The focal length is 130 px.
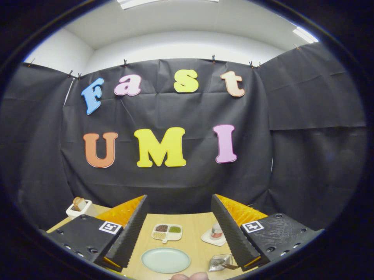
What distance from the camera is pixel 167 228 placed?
0.502 metres

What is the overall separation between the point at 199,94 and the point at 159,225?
1.119 metres

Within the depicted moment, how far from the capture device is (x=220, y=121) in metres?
0.953

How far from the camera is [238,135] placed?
93.8 centimetres

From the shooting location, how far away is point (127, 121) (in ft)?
2.906

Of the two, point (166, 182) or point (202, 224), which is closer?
point (202, 224)

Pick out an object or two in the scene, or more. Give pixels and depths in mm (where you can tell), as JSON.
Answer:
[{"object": "white container", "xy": [79, 208]}, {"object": "pale green plate", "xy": [165, 260]}, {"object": "wire cutlery holder", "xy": [221, 262]}, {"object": "white coaster", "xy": [212, 239]}, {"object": "divided dish", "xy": [167, 232], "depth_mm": 472}, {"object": "table", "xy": [199, 248]}]

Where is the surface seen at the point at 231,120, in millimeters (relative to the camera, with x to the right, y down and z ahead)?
(359, -182, 957)

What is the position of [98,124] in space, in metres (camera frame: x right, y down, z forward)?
(-0.735, -0.152, 0.847)

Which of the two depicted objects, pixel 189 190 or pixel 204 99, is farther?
pixel 204 99

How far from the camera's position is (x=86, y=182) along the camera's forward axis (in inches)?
29.05

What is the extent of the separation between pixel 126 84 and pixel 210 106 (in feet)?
2.577

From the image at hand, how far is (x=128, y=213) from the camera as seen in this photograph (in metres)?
0.088

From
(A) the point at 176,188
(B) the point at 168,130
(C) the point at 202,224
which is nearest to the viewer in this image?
(C) the point at 202,224

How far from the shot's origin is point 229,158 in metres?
0.900

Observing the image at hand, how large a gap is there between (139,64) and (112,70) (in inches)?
12.04

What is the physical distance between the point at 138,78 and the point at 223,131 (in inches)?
36.80

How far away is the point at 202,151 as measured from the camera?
891mm
